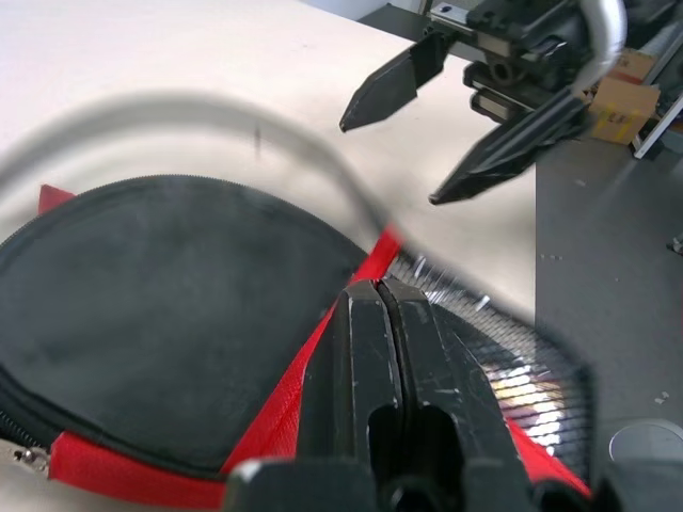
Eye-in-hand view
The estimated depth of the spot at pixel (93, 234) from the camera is 18 centimeters.
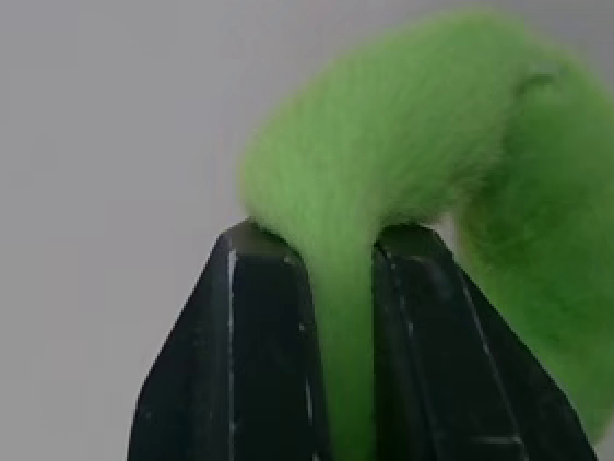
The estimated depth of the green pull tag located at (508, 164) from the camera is 10 centimeters.
